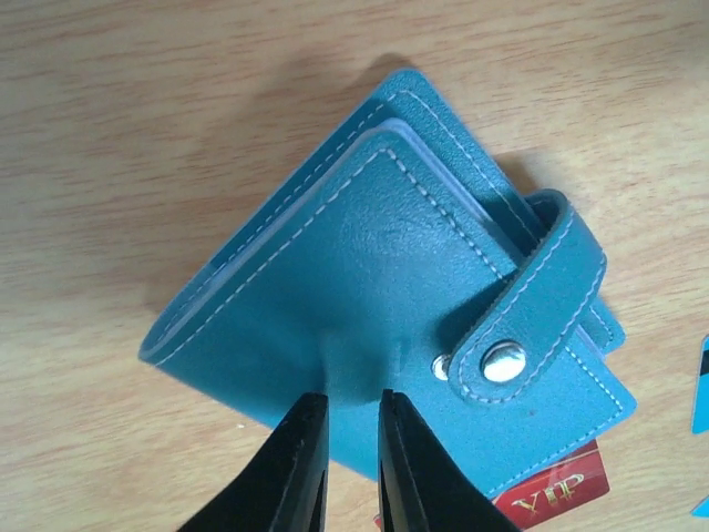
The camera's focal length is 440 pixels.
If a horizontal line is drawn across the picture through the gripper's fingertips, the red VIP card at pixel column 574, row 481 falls below it.
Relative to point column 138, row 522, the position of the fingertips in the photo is higher.
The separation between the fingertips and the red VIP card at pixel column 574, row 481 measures 124 mm.
